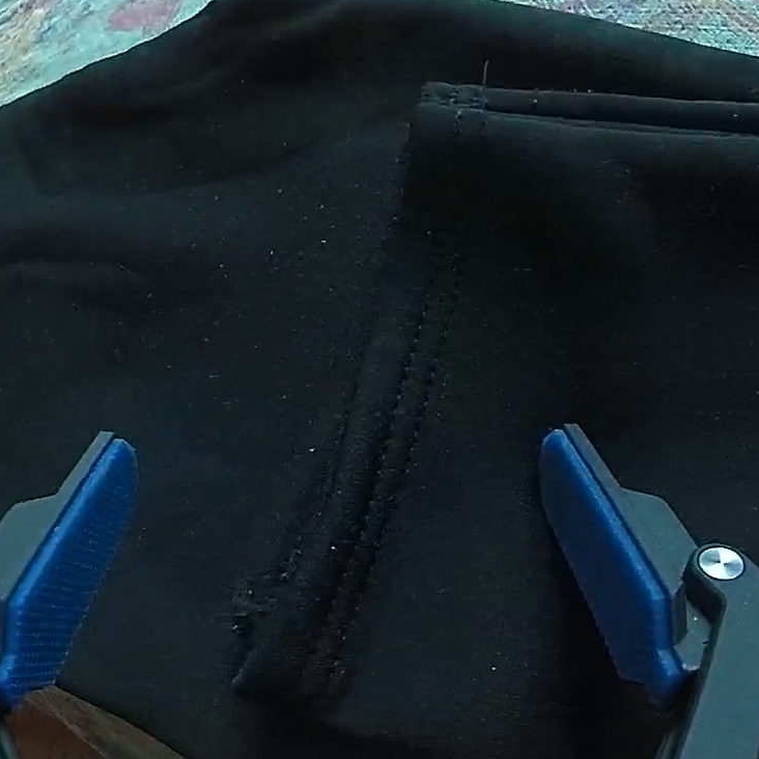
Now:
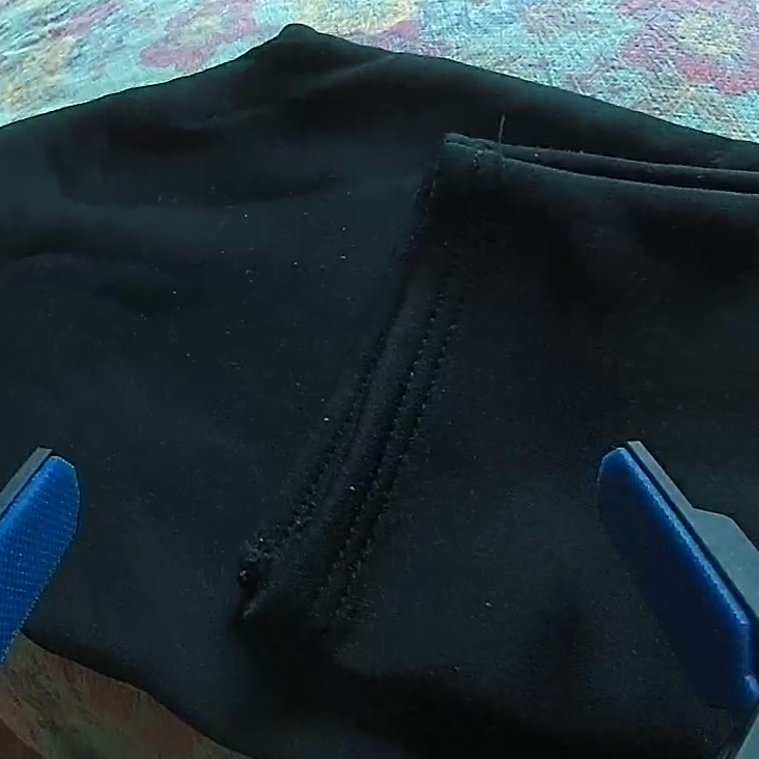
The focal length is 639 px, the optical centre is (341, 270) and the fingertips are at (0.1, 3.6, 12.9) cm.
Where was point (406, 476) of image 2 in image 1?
[401, 509]
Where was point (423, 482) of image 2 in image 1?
[419, 516]
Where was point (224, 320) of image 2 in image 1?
[203, 327]
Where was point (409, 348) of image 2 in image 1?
[397, 351]
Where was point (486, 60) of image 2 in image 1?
out of view
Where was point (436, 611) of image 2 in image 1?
[441, 666]
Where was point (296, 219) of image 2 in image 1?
[270, 198]
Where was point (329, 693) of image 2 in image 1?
[335, 742]
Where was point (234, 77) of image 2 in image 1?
[193, 38]
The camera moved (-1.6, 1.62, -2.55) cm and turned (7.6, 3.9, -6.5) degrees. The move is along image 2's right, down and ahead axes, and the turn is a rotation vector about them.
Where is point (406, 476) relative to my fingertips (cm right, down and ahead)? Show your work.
Same point in image 1: (401, 509)
Lens distortion: small
Without the rotation = (401, 509) rotated by (-7.6, -3.9, 6.5) degrees = (326, 614)
Shift in y = 614 − 476 = 138 px
Pixels from centre = 614 − 270 = 344 px
Depth = (focal length × move down − pixels from centre × move ahead) / shift = (639 × 1.62 − 344 × (-2.55)) / 138 = (1035.18 − (-877.2)) / 138 = 1912.38 / 138 = 13.9 cm
Right of the camera ≈ 1.5 cm
Down from the camera ≈ 4.7 cm
Offset = (right, down, depth) − fingertips = (1.5, 4.7, 13.9) − (0.1, 3.6, 12.9) = (1.4, 1.1, 1.0) cm
If I closed now, would that point be between the fingertips? maybe
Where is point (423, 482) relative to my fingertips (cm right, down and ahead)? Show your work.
Same point in image 1: (419, 516)
Lens distortion: small
Without the rotation = (419, 516) rotated by (-7.6, -3.9, 6.5) degrees = (344, 623)
Shift in y = 623 − 482 = 141 px
Pixels from centre = 623 − 270 = 353 px
Depth = (focal length × move down − pixels from centre × move ahead) / shift = (639 × 1.62 − 353 × (-2.55)) / 141 = (1035.18 − (-900.15)) / 141 = 1935.33 / 141 = 13.7 cm
Right of the camera ≈ 1.9 cm
Down from the camera ≈ 4.8 cm
Offset = (right, down, depth) − fingertips = (1.9, 4.8, 13.7) − (0.1, 3.6, 12.9) = (1.8, 1.2, 0.8) cm
If I closed now, would that point be between the fingertips? maybe
